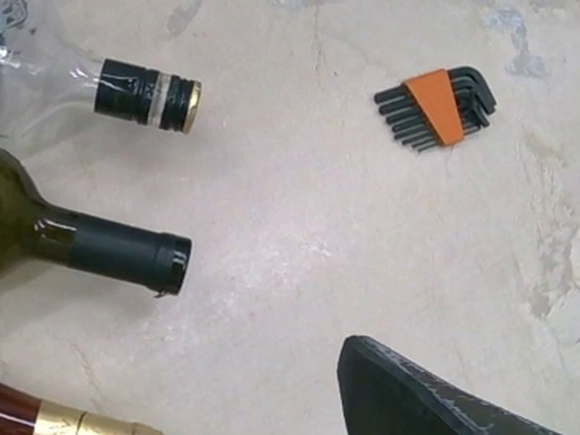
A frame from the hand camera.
If you stretched a string from the black cap seen at x=126, y=92 straight to point x=560, y=254, how long would it be?
A. 0.30 m B. 0.22 m C. 0.15 m
A

Give me the direct distance from point x=432, y=229 to point x=114, y=27.
A. 0.24 m B. 0.07 m C. 0.13 m D. 0.04 m
A

please estimate depth for point x=388, y=178
A. 0.24 m B. 0.45 m C. 0.07 m D. 0.13 m
B

Looking at this photo, what's the depth of the black cap seen at x=126, y=92?
A. 0.34 m B. 0.19 m
A

how far away is point x=114, y=27 from the camera in this shot
A. 0.42 m B. 0.22 m
A

Depth of point x=432, y=229 from the viewer?
A. 0.17 m B. 0.11 m C. 0.45 m D. 0.28 m
C

